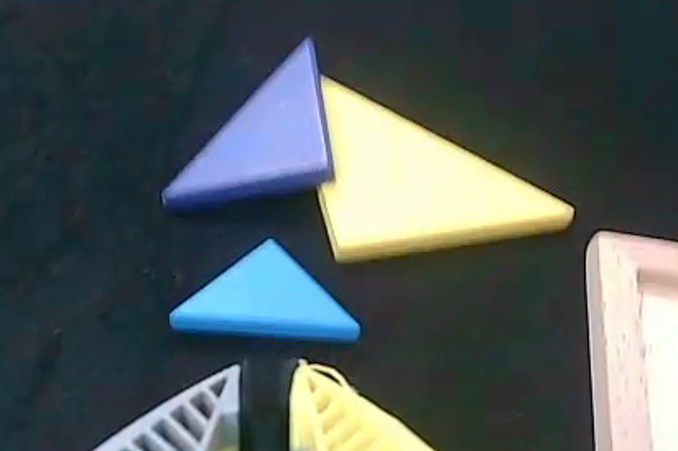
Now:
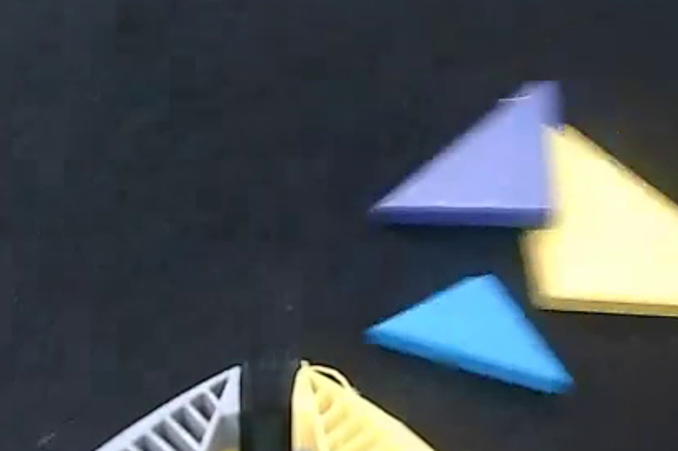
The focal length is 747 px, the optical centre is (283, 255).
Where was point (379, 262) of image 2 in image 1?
[176, 247]
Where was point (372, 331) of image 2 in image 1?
[176, 316]
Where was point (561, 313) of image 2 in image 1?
[353, 264]
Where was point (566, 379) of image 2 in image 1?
[360, 327]
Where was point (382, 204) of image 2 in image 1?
[174, 187]
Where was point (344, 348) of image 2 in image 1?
[153, 338]
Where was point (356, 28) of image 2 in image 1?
[123, 18]
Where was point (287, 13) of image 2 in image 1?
[50, 14]
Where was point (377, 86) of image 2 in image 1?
[152, 72]
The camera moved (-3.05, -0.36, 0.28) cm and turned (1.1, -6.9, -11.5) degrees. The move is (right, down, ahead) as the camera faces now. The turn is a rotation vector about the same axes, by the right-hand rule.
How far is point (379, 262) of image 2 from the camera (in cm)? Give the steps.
In image 1: (176, 247)
Lens distortion: small
With the camera's turn undone = (176, 247) rotated by (-1.1, 6.9, 11.5) degrees = (268, 249)
Disparity in x = 268 − 379 = -111 px
Pixels from centre = 268 − 283 = -15 px
Depth = (focal length × move right − pixels from centre × move ahead) / disparity = (747 × (-3.05) − (-15) × 0.28) / (-111) = (-2278.35 − (-4.2)) / (-111) = -2274.15 / (-111) = 20.5 cm
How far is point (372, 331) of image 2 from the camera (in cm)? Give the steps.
In image 1: (176, 316)
Lens distortion: small
With the camera's turn undone = (176, 316) rotated by (-1.1, 6.9, 11.5) degrees = (255, 316)
Disparity in x = 255 − 372 = -117 px
Pixels from centre = 255 − 283 = -28 px
Depth = (focal length × move right − pixels from centre × move ahead) / disparity = (747 × (-3.05) − (-28) × 0.28) / (-117) = (-2278.35 − (-7.84)) / (-117) = -2270.51 / (-117) = 19.4 cm
